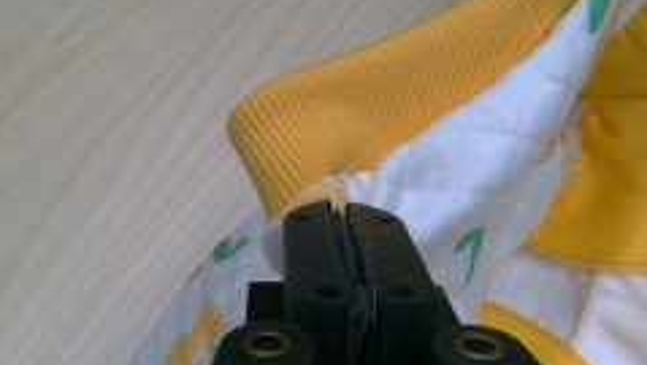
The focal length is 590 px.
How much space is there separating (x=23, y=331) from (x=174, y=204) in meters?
0.07

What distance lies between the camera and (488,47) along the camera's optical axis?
10.5 centimetres

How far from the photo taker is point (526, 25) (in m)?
0.11

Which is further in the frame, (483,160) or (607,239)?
(607,239)

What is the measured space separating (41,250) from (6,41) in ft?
0.38

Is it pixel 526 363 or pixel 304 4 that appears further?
pixel 304 4

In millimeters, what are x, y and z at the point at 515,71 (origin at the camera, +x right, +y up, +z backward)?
(34, 19, -107)

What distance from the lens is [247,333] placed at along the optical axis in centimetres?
7.1

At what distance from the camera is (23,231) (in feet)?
0.71

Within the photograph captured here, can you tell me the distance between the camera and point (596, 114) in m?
0.24

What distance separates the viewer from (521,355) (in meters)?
0.07

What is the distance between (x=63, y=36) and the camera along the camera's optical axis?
274mm

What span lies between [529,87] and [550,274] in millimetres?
123

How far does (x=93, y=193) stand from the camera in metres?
0.23

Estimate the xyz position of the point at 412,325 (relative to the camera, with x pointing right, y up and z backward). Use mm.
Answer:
(11, -19, -76)

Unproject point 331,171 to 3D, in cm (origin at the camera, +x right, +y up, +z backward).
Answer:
(0.1, 0.2, -10.2)

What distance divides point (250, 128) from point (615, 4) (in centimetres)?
7.7

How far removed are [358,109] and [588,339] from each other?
0.14 m

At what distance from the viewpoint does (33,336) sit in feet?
0.64

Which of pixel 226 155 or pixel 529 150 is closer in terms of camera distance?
pixel 529 150

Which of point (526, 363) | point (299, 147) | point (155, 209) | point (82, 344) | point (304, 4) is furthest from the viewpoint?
point (304, 4)

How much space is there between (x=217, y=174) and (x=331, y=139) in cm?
13.9

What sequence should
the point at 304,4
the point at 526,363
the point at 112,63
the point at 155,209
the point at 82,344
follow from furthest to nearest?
the point at 304,4
the point at 112,63
the point at 155,209
the point at 82,344
the point at 526,363
